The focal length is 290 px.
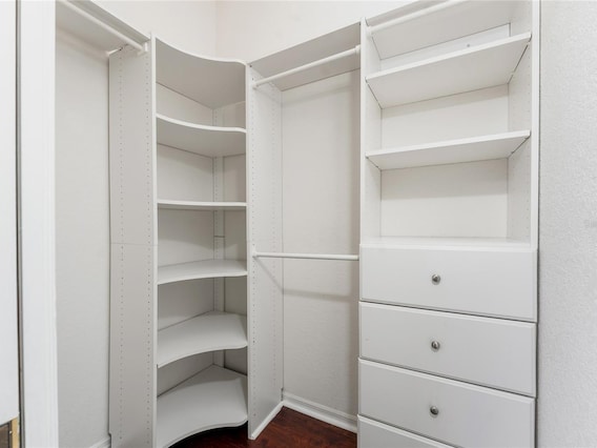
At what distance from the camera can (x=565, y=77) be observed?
83cm

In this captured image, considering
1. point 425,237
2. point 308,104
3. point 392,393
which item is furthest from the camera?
point 308,104

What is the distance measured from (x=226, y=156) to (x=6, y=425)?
177 cm

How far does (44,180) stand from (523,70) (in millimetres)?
1489

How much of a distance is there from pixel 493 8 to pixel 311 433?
2184mm

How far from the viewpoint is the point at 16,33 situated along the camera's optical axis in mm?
346

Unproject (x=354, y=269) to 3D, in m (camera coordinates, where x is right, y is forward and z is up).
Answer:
(0.31, 1.63, -0.26)

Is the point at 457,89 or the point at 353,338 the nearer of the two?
the point at 457,89

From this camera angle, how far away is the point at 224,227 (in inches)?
77.3

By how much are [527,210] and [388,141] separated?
2.35 ft

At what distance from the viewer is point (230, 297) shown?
1.96 metres

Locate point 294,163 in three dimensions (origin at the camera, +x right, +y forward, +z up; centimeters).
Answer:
(-3, 179, 38)

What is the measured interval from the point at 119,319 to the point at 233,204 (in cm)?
80

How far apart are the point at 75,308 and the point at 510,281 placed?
177 cm

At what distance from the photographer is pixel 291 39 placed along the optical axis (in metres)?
1.76

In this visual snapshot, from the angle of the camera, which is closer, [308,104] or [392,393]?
[392,393]

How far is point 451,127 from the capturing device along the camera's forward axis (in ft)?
4.64

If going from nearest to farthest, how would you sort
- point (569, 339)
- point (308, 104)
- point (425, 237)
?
1. point (569, 339)
2. point (425, 237)
3. point (308, 104)

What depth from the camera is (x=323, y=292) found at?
1717 millimetres

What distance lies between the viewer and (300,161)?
5.83ft

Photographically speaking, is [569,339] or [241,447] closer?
[569,339]

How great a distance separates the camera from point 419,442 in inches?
44.4

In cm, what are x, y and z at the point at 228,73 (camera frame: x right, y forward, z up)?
(-39, 156, 83)
